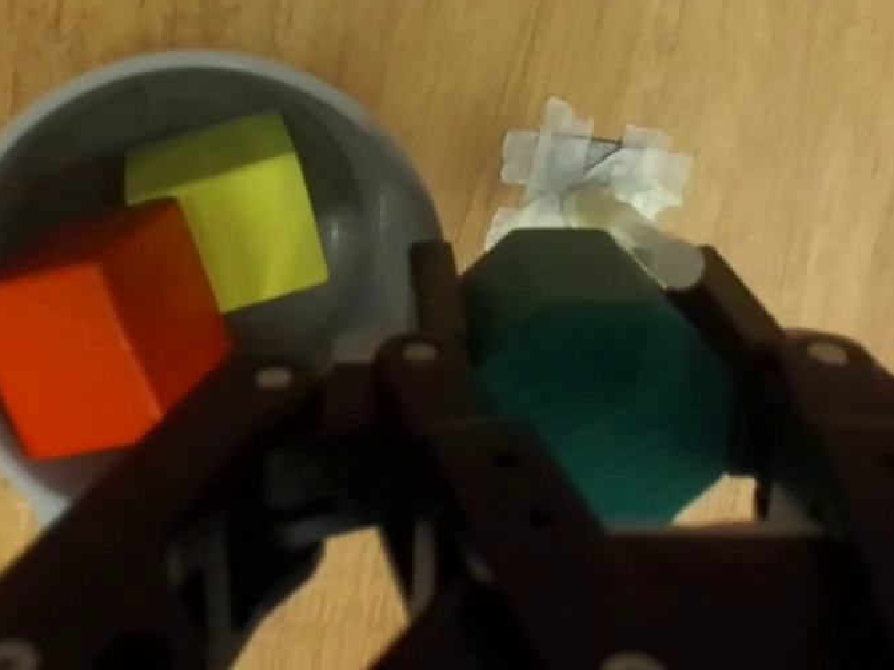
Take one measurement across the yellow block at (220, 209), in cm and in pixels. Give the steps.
Real size ≈ 3.9 cm
Edge pixels: (198, 129), (248, 306)
Apparent size = √((248 − 198)² + (306 − 129)²) = 184 px
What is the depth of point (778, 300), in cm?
25.3
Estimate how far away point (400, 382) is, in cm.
11.9
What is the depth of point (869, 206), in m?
0.252
